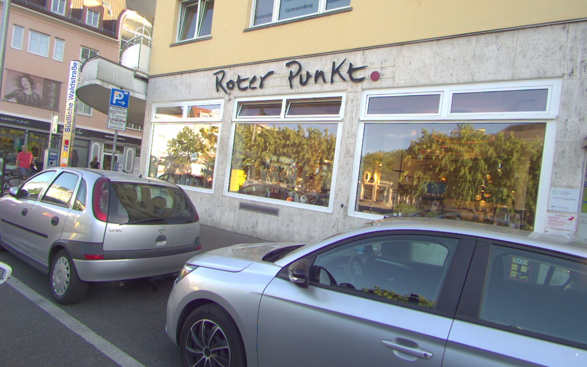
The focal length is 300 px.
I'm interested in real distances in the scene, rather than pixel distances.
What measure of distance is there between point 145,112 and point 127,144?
1552 cm

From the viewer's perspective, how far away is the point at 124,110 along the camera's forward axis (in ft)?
24.9

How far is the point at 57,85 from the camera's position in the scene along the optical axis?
22349mm

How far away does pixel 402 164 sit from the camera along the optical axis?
11355mm

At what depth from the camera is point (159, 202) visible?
3.77 m

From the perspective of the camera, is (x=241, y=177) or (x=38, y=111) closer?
(x=241, y=177)

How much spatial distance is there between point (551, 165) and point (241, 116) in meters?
6.82

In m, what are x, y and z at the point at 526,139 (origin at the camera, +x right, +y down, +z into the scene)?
(6.45, -1.41, 8.38)

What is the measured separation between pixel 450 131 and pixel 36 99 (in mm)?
27158

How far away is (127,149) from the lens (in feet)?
83.3

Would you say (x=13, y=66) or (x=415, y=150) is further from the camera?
(x=13, y=66)

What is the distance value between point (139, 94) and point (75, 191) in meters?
7.80

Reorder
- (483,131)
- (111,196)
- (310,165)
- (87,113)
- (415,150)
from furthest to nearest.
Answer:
(87,113), (415,150), (310,165), (483,131), (111,196)

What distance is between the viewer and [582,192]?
4565 mm

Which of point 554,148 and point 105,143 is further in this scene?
point 105,143

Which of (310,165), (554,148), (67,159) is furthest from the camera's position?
(67,159)

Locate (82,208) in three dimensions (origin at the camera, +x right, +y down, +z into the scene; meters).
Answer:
(-2.33, 0.18, 3.32)

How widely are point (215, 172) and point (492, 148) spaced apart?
35.3ft

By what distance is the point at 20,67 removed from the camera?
21.0 m

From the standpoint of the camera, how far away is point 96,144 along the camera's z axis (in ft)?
79.0

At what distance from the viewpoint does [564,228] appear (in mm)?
4668

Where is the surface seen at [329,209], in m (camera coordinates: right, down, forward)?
(0.78, 0.38, 6.68)

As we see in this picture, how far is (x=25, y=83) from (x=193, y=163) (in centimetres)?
2052
